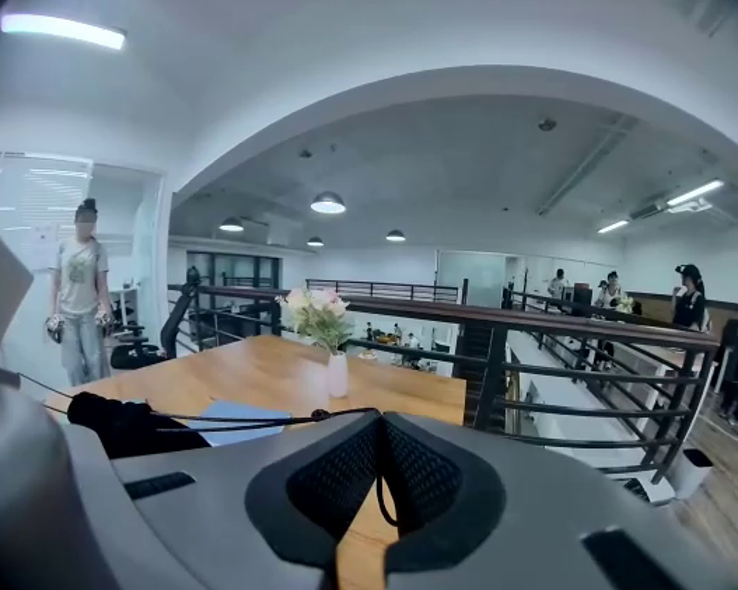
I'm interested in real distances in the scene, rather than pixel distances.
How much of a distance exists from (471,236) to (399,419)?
5652 mm

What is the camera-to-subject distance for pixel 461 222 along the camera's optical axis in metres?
4.829

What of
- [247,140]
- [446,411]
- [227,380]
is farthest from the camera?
[247,140]

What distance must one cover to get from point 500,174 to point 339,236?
4065 millimetres

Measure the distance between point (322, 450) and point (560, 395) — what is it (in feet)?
9.076

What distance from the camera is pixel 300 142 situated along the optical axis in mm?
2827

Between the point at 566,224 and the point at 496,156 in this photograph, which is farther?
the point at 566,224

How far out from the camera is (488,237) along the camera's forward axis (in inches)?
187.48

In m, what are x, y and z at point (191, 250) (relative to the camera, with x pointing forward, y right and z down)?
(4.208, -4.209, -1.106)

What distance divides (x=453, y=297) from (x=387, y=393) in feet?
18.249

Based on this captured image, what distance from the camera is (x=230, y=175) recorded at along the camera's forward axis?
3.564 metres

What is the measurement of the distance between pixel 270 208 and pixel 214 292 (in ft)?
13.926

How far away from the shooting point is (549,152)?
2.238m

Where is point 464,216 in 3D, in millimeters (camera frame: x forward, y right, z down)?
(4735, 2300, -1951)

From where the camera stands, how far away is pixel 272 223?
16.233 feet

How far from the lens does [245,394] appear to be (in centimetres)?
50.3

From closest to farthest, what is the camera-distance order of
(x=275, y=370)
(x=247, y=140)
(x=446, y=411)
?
(x=446, y=411) < (x=275, y=370) < (x=247, y=140)

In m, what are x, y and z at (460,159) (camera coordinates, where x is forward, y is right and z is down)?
(2.960, 1.441, -2.242)

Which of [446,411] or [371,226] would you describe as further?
[371,226]

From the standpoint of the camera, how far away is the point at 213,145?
1.538 meters

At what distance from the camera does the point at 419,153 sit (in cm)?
298.2

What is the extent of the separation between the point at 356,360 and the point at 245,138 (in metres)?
1.761

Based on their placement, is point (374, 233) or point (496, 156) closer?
point (496, 156)
